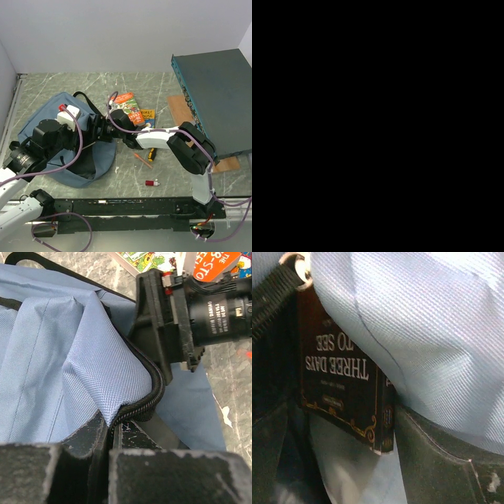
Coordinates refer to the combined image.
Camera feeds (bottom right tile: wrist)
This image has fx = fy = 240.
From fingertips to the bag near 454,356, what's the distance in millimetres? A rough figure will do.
80 millimetres
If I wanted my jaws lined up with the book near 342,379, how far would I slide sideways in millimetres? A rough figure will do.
right: 2 millimetres
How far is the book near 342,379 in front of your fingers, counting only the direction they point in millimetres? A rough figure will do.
5 millimetres
